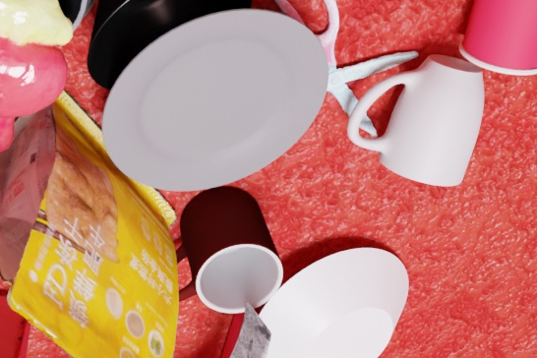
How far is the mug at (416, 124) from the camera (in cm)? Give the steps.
Endpoints: (348, 120), (482, 120)
True span ≈ 10.7 cm
Span in the image = 482 - 348 = 134 px
Focal length ≈ 900 px
Distance = focal length · true span / span in the image = 900 · 10.7 / 134 = 71.9 cm
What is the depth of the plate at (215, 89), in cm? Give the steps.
Endpoints: (106, 100), (323, 100)
True span ≈ 16.4 cm
Span in the image = 323 - 106 = 217 px
Distance = focal length · true span / span in the image = 900 · 16.4 / 217 = 68.0 cm
